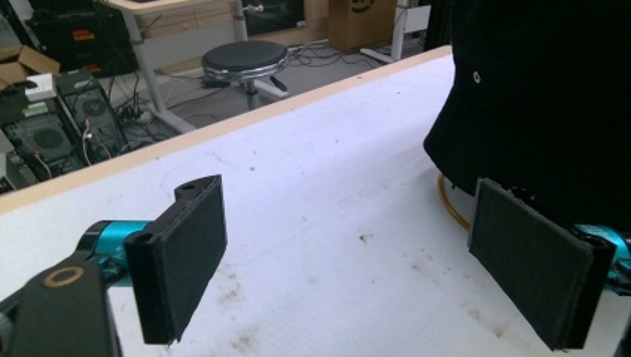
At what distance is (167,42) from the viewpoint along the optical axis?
1638 mm

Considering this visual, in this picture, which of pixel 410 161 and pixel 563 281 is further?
pixel 410 161

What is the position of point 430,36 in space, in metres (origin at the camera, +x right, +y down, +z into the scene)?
(0.494, -0.610, 1.380)

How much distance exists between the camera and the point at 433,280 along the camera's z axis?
25.4cm

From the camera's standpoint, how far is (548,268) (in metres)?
0.070

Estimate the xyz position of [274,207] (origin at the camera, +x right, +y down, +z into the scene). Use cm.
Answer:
(-4.1, 2.9, 32.3)

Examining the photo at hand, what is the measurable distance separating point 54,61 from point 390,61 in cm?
225.0

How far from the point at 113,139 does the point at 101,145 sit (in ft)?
0.181

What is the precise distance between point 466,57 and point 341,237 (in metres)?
0.178

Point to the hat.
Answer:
[551, 97]

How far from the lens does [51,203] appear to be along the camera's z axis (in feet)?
1.103

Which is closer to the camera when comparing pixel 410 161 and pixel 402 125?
pixel 410 161

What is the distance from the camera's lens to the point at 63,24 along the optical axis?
6.742ft

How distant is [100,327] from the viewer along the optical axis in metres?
0.047

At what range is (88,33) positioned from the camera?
2.132m

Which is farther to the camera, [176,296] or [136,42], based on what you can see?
[136,42]

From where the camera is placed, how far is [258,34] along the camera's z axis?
101.51 inches

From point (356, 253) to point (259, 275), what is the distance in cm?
8.3
